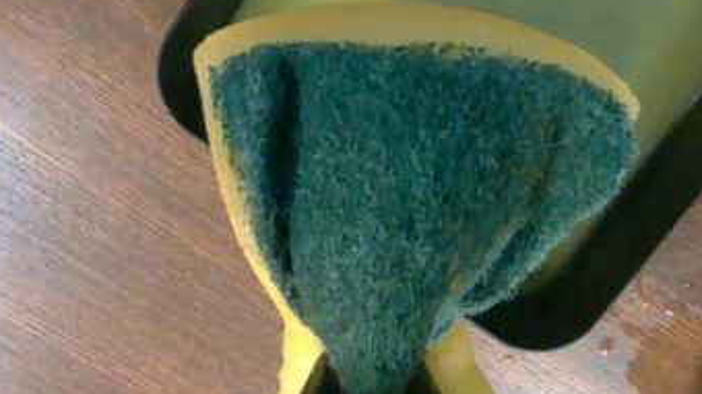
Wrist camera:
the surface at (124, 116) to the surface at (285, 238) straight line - 0.223m
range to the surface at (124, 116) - 0.283m
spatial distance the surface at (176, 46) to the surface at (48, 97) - 0.084m
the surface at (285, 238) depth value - 0.082m
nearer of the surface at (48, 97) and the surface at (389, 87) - the surface at (389, 87)
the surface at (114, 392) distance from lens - 0.314m
